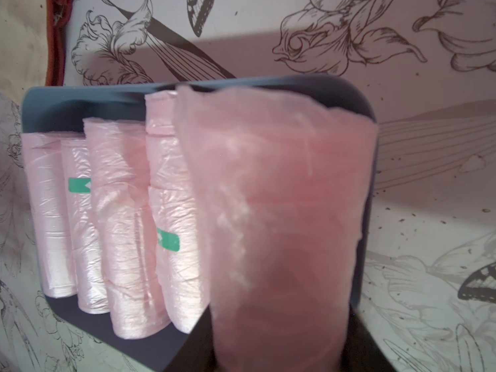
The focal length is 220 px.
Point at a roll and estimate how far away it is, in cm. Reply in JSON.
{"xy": [116, 144], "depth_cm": 13.1}
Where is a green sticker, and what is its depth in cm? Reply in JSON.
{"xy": [167, 240], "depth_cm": 12.9}
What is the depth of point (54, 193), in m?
0.171
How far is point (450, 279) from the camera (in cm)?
12.2
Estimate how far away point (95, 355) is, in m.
0.262
